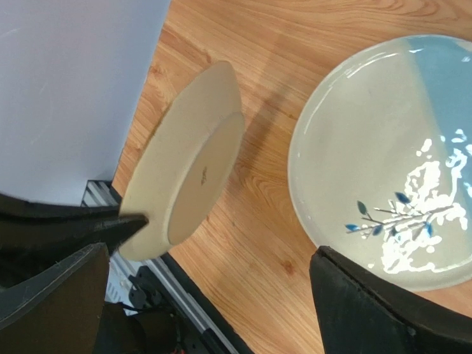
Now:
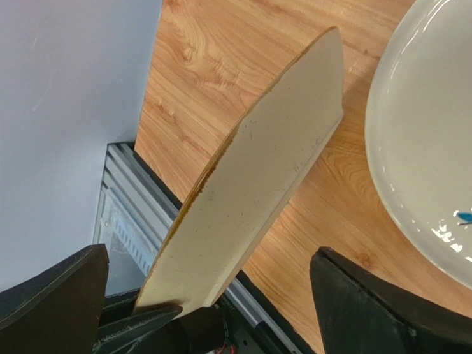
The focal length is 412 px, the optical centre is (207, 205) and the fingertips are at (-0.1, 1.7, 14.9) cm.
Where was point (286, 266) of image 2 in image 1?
[230, 276]
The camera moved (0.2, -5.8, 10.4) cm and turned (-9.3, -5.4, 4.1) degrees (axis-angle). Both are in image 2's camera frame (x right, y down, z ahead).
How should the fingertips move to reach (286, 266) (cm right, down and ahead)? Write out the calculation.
Match in image 1: (230, 276)
Lens distortion: small
With the camera's turn undone = (230, 276) rotated by (9.3, 5.4, -4.1) degrees = (271, 206)
Shift in y = 206 − 266 = -60 px
Pixels from centre = 206 − 205 = 1 px
Depth = (focal length × move down − pixels from centre × move ahead) ÷ shift = (412 × (-5.8) − 1 × 10.4) ÷ (-60) = (-2389.6 − 10.4) ÷ (-60) = -2400 ÷ (-60) = 40.0 cm
Right of the camera = (x − centre x) × depth ÷ focal length = (286 − 207) × 40.0 ÷ 412 = 7.7 cm
Down from the camera = (y − centre y) × depth ÷ focal length = (266 − 205) × 40.0 ÷ 412 = 5.9 cm
From the fingertips = (right, down, depth) − fingertips = (7.7, 5.9, 40.0) − (-0.1, 1.7, 14.9) = (7.8, 4.2, 25.1) cm
Is that point where the fingertips would close? no
